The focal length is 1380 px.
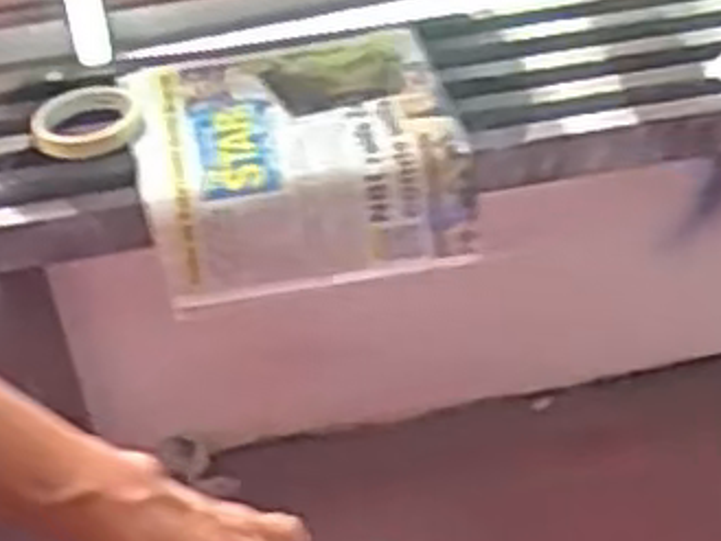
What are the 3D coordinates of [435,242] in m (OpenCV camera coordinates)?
(0.065, -0.025, 1.212)

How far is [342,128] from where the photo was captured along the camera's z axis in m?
1.229

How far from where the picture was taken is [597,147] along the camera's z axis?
121.8 centimetres

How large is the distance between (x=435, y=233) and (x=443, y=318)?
0.545 metres

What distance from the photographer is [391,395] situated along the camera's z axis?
71.95 inches

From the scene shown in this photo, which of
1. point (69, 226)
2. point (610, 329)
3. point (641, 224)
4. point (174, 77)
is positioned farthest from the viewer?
point (610, 329)

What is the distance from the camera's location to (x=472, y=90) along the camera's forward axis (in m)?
1.272

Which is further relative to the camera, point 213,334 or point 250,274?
point 213,334

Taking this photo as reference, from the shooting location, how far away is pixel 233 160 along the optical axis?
1.208 m

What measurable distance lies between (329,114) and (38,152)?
0.266 metres

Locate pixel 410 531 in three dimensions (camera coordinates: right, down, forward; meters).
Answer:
(0.061, 0.313, 1.664)

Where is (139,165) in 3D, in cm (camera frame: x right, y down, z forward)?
(-19.6, -9.3, 122.0)

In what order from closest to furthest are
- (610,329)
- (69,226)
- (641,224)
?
(69,226)
(641,224)
(610,329)

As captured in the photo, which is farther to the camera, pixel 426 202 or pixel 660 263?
pixel 660 263

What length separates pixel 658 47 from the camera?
131.4 centimetres

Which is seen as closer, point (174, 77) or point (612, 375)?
point (174, 77)

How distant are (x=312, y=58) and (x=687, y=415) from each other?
793 millimetres

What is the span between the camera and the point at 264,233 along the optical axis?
1.181 m

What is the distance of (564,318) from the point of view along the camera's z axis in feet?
5.720

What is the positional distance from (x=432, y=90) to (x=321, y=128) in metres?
0.112

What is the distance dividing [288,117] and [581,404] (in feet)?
2.506

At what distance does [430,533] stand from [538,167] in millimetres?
613

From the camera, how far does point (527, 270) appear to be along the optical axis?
168.8cm
